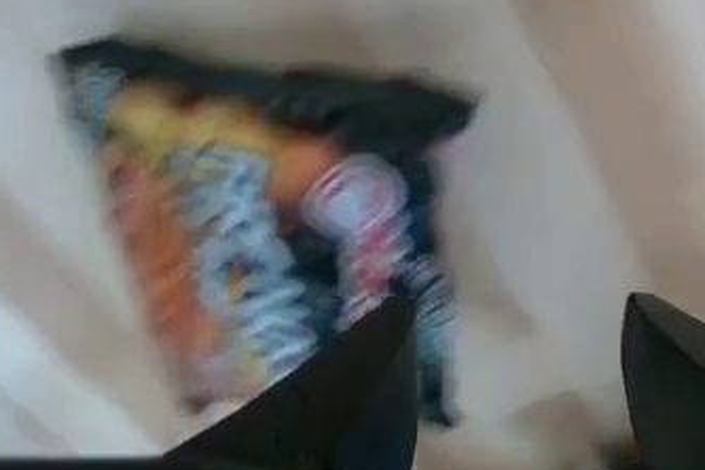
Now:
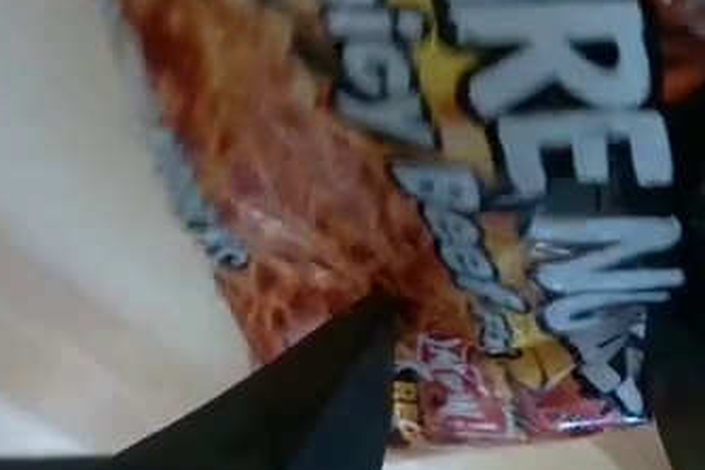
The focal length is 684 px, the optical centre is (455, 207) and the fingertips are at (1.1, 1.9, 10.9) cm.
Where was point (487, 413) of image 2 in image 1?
[243, 386]
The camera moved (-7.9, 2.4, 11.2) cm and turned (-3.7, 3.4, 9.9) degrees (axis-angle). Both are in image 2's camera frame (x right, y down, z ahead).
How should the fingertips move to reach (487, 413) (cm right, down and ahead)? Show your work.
Same point in image 1: (243, 386)
Lens distortion: small
With the camera's turn undone = (243, 386) rotated by (3.7, -3.4, -9.9) degrees = (232, 380)
Parallax in x = 232 - 487 = -255 px
Pixels from centre = 232 - 455 = -223 px
Depth = (focal length * move right - pixels from centre * move ahead) / parallax = (684 * (-7.9) - (-223) * 11.2) / (-255) = (-5403.6 - (-2497.6)) / (-255) = -2906 / (-255) = 11.4 cm
Right of the camera = (x - centre x) * depth / focal length = (487 - 455) * 11.4 / 684 = 0.5 cm
Down from the camera = (y - centre y) * depth / focal length = (413 - 207) * 11.4 / 684 = 3.4 cm
Offset = (right, down, depth) - fingertips = (0.5, 3.4, 11.4) - (1.1, 1.9, 10.9) = (-0.6, 1.5, 0.5) cm
Between the fingers? maybe
